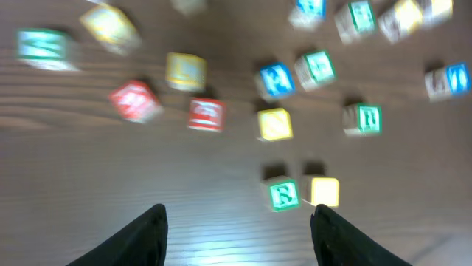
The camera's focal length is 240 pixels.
Which is safer from a crop that removes the bottom part of the photo, the yellow block @ [325, 185] or the red block @ [207, 109]? Return JSON. Answer: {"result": "the red block"}
To bring the yellow block @ [325, 185] horizontally closer to the red block @ [207, 109], is moving it rightward in the image the wrong way? Return JSON. Answer: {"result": "yes"}
If you listed the objects in the order a Hebrew reader scans a line, which comes last, the red block @ [207, 109] or the yellow block @ [325, 185]? Return JSON. Answer: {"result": "the red block"}
If you swept your eyes up from the bottom edge of the picture, which of the yellow cube @ [274, 117] or the yellow block @ [325, 185] would you come to first? Return JSON. Answer: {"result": "the yellow block"}
